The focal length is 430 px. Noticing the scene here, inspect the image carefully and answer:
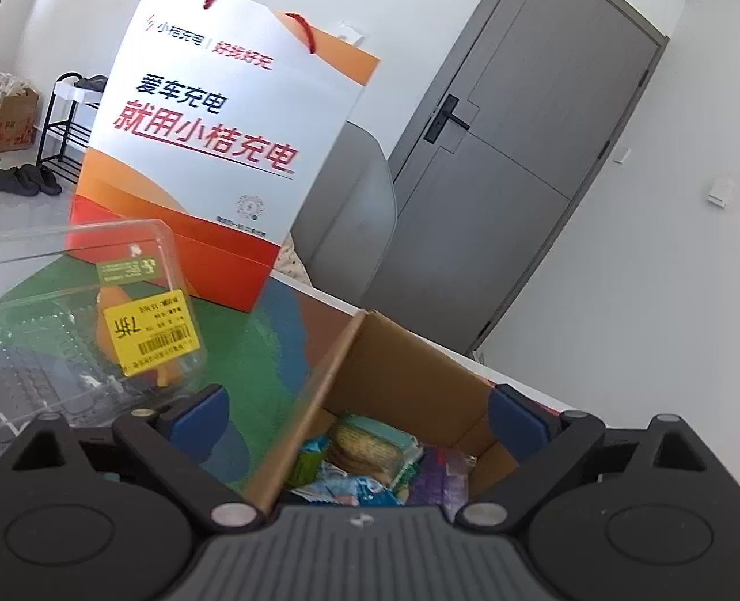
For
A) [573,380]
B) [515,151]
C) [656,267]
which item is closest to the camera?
[656,267]

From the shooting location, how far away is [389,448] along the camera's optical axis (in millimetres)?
275

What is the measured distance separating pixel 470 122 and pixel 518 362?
1.07 metres

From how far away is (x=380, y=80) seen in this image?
64.91 inches

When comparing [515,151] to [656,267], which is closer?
[656,267]

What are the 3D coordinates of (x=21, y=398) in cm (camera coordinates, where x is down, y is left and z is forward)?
(5.1, 17.4, 15.8)

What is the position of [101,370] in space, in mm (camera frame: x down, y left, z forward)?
(39, 145, 197)

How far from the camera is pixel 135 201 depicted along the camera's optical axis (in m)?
0.32

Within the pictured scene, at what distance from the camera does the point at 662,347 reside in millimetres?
1052

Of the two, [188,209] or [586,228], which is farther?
[586,228]

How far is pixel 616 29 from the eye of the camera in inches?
57.41

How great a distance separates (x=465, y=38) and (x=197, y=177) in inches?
66.30

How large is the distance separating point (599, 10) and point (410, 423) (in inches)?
81.69

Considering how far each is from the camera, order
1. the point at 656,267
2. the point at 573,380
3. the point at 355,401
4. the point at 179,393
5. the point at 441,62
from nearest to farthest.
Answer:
the point at 179,393, the point at 355,401, the point at 656,267, the point at 573,380, the point at 441,62

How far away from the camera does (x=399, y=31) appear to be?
154.6 centimetres

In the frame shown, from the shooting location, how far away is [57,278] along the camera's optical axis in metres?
0.18

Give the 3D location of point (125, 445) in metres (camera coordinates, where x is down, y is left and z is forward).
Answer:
(0.031, 0.052, 0.077)

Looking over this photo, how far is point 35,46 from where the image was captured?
147.1 cm

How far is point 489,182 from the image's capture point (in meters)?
1.84

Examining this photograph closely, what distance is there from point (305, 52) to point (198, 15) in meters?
0.09

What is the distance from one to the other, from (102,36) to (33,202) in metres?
0.89

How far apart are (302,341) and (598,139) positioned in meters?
1.90
